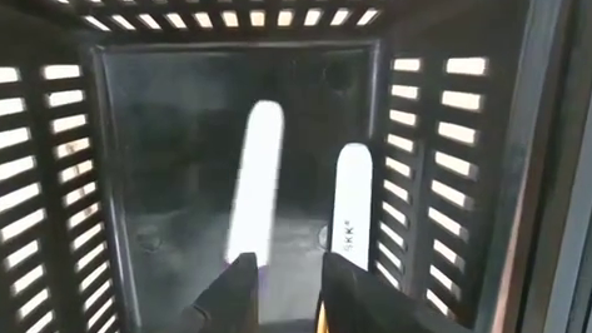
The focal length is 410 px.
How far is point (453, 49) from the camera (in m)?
0.09
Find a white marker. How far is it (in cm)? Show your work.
Location: (253, 202)
Edges: (237, 180), (275, 185)
Size in the image = sqrt((275 - 237)**2 + (185 - 180)**2) = 38 px
Physical size ~ 1.2 cm
Depth = focal length * physical size / size in the image = 410 * 1.2 / 38 = 12.9 cm
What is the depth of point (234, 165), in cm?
12.8
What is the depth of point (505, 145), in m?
0.08
